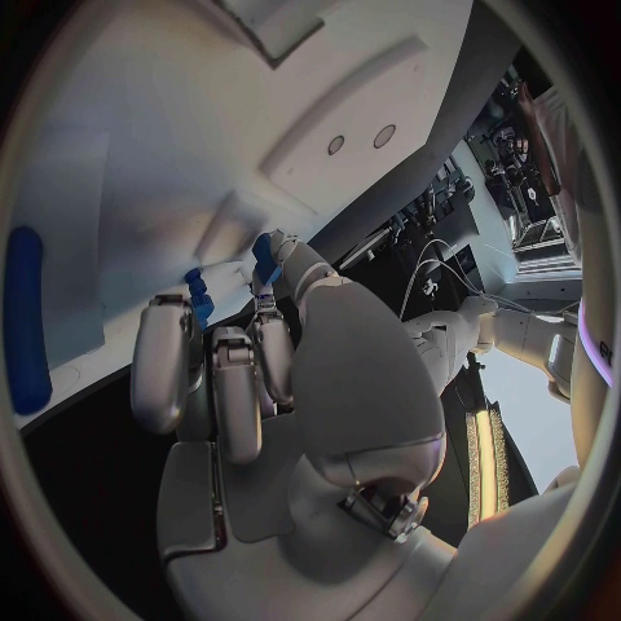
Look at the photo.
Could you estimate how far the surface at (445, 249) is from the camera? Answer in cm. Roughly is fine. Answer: 107 centimeters or so.
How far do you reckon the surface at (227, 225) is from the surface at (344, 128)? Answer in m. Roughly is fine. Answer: They're about 0.08 meters apart.
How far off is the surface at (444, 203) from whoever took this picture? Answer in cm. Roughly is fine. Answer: It's 97 centimeters away.
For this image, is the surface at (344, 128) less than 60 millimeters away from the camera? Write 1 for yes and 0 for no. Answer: 0
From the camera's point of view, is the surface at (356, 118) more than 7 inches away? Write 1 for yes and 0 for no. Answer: 0
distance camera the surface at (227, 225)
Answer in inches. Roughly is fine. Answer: 4 inches from the camera.
